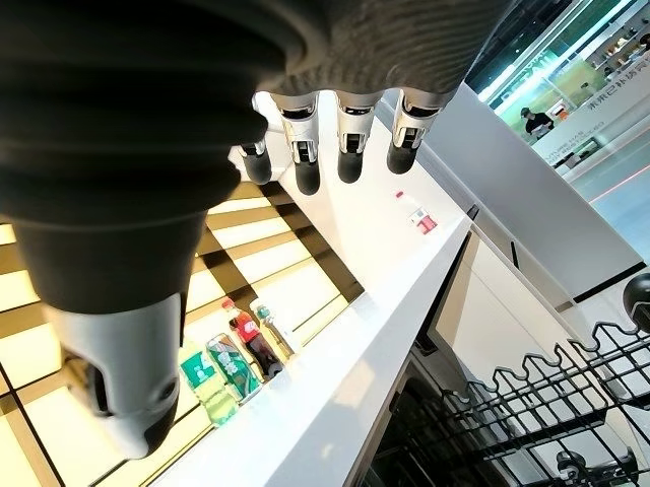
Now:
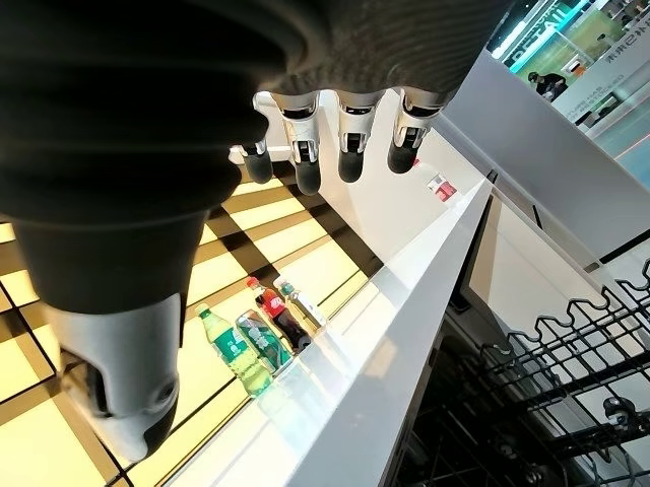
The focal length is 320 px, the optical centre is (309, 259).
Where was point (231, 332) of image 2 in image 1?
[199, 356]
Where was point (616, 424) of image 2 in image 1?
[567, 479]
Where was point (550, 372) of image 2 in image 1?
[506, 424]
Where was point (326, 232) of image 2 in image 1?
[310, 254]
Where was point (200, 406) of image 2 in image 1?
hidden
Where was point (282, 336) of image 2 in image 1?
[253, 362]
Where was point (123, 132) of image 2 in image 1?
on the gripper
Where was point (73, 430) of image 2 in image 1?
[23, 452]
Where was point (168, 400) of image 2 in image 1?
on the gripper
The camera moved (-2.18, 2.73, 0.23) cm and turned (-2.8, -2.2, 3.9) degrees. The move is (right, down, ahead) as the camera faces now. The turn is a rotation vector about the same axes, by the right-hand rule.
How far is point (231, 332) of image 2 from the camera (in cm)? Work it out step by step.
Match in image 1: (199, 356)
Lens distortion: small
With the camera's turn undone = (199, 356) rotated by (2.8, 2.2, -3.9) degrees = (220, 345)
Parallax in y = 345 - 332 = 13 px
Pixels from centre = 345 - 259 = 86 px
Depth = (focal length * move down - pixels from centre * move ahead) / parallax = (320 * 2.73 - 86 * 0.23) / 13 = (873.6 - 19.78) / 13 = 853.82 / 13 = 65.7 cm
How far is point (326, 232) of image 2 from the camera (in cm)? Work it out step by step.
Match in image 1: (310, 254)
Lens distortion: small
With the camera's turn undone = (310, 254) rotated by (2.8, 2.2, -3.9) degrees = (321, 238)
Parallax in y = 238 - 232 = 6 px, too small to triangulate
Estimated depth: about 141.2 cm
